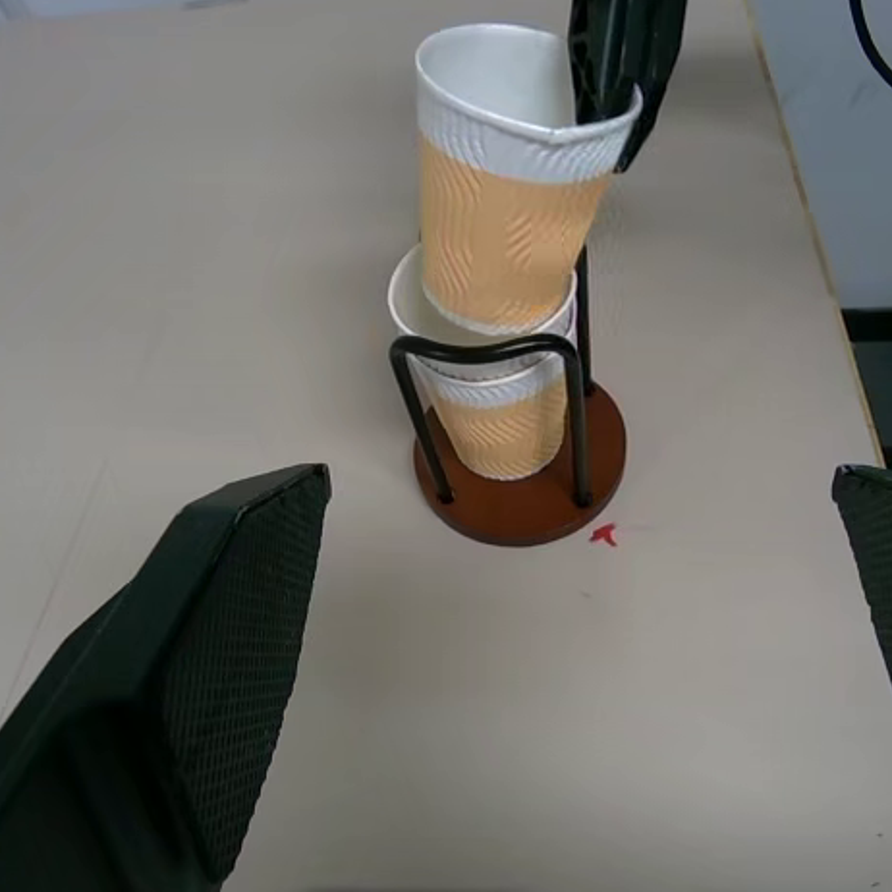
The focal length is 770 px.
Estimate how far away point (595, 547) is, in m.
0.344
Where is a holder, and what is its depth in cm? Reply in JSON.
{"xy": [545, 506], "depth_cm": 34.8}
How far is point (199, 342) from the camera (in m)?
0.442
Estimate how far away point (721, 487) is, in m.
0.354
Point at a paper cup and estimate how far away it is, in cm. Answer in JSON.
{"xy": [514, 176], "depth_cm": 21.9}
